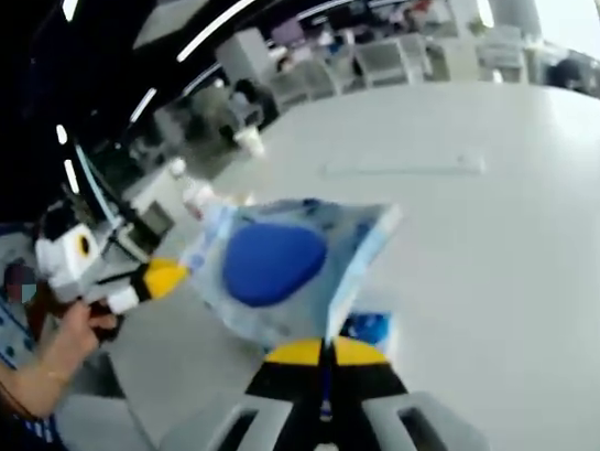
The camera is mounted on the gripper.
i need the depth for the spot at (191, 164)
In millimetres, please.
About 4643 mm
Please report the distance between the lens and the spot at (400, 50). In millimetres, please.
About 1445 mm
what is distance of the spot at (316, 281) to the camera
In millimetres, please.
About 146 mm
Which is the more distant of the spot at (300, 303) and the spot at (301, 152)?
The spot at (301, 152)
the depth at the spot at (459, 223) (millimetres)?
About 238 mm
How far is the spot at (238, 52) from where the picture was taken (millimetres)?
About 4091 mm
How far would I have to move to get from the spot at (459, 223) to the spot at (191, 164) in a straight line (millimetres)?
About 5285 mm
